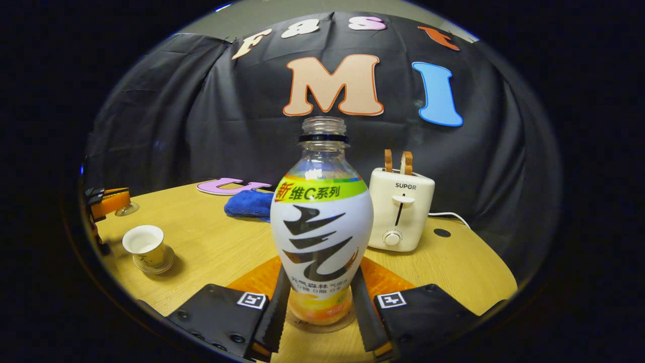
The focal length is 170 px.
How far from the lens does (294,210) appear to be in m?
0.078

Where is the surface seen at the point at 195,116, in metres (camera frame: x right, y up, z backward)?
(-0.551, 0.338, -0.479)

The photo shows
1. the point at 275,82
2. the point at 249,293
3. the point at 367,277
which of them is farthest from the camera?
the point at 275,82

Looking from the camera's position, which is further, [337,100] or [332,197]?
[337,100]

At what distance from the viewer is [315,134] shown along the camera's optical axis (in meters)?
0.087

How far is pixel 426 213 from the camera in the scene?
0.787 ft

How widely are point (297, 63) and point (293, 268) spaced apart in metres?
0.738

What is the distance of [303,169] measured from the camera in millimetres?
86

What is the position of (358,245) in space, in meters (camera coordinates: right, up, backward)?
(0.020, -0.038, -0.083)

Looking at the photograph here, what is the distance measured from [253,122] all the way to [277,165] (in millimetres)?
225

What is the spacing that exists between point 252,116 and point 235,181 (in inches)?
12.71

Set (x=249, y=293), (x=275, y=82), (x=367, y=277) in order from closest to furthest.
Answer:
(x=249, y=293), (x=367, y=277), (x=275, y=82)

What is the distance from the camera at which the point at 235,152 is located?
0.589 meters

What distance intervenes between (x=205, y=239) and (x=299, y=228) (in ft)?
1.170

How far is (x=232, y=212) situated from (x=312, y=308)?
0.397 meters

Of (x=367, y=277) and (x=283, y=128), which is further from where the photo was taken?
(x=283, y=128)

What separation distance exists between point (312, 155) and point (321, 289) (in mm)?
98

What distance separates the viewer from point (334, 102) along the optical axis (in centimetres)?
53.9

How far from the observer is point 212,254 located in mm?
243

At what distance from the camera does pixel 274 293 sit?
7.5 cm

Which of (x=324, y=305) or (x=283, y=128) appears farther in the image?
(x=283, y=128)

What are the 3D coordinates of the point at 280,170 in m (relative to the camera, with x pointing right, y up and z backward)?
(-0.175, 0.069, -0.643)

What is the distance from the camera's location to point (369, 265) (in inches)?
4.42
